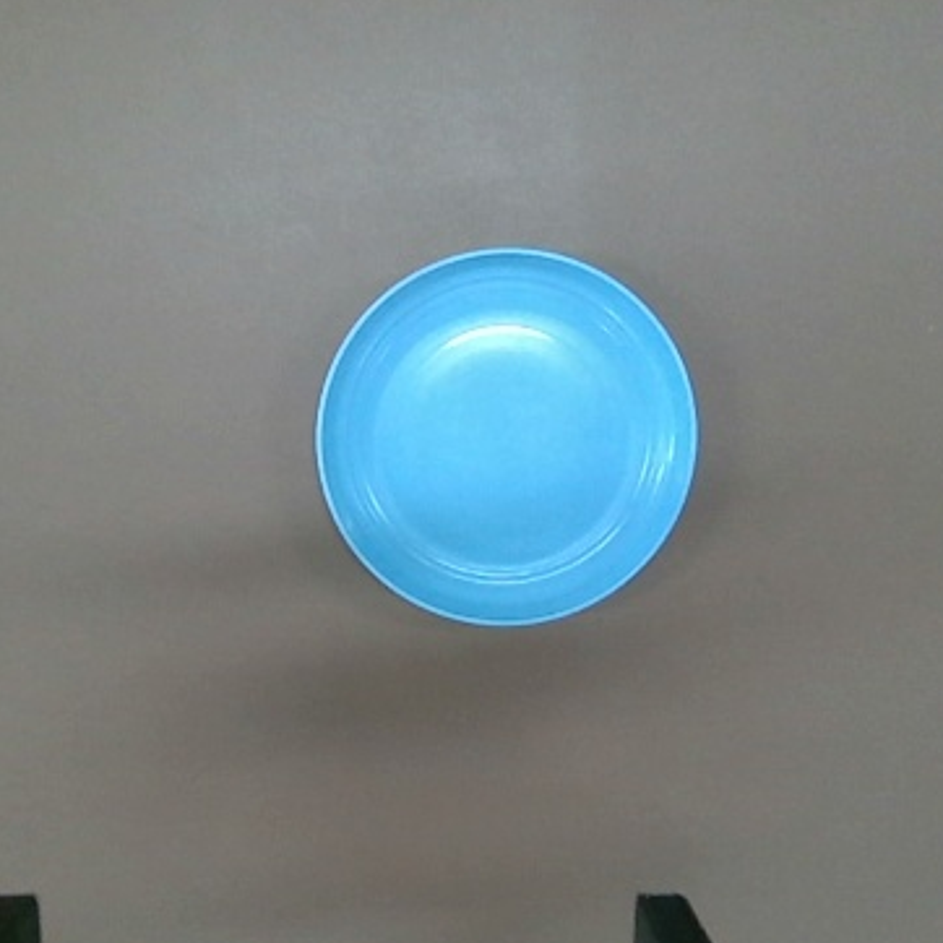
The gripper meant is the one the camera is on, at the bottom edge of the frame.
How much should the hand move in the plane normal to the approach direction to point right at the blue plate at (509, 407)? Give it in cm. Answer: Go 6.6 cm to the right and 9.7 cm up.
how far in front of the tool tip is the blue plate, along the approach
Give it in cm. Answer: About 38.4 cm along the axis.
